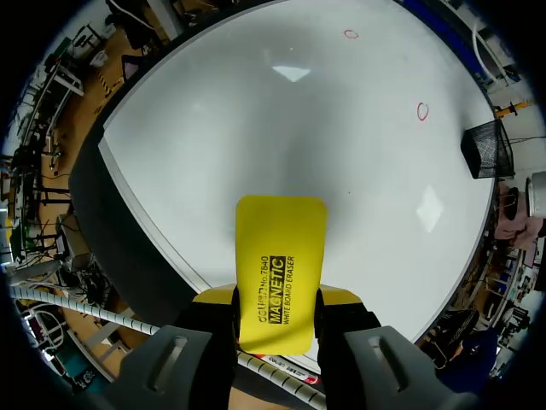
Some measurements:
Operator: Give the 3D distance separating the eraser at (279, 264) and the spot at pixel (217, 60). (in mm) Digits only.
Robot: 233
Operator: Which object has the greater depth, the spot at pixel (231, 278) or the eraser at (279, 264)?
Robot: spot at pixel (231, 278)
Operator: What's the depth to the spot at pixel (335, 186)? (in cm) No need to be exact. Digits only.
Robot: 16
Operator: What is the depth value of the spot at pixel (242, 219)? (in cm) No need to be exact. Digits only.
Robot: 9
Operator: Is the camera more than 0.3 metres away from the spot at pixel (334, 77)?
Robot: no
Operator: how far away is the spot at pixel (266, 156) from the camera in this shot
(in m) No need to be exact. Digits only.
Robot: 0.16
